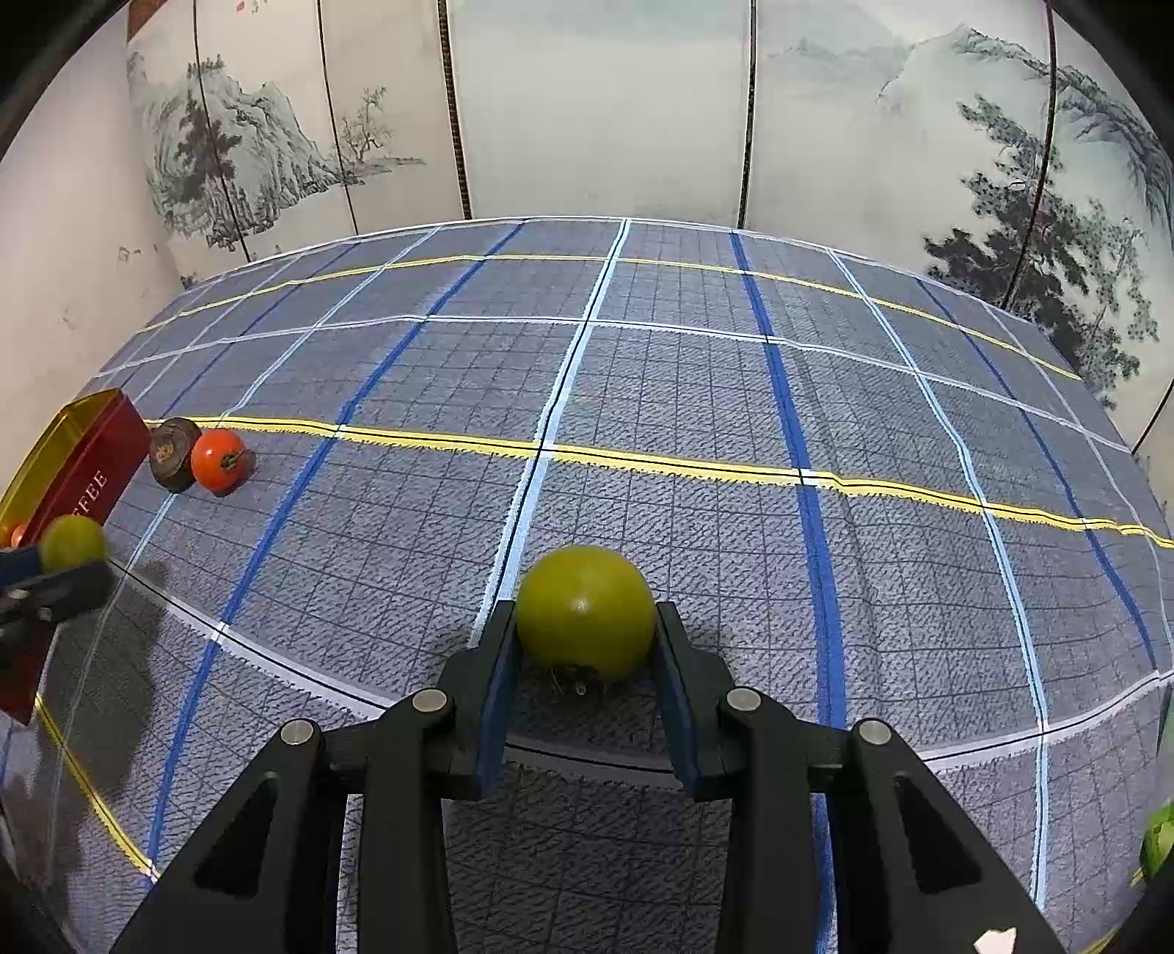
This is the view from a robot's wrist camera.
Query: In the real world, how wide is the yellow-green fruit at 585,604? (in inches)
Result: approximately 1.3 in
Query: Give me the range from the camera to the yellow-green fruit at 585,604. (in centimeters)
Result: approximately 9.8 cm
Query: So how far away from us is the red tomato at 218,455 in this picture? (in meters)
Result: approximately 0.158 m
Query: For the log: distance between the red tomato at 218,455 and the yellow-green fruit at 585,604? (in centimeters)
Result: approximately 18.5 cm
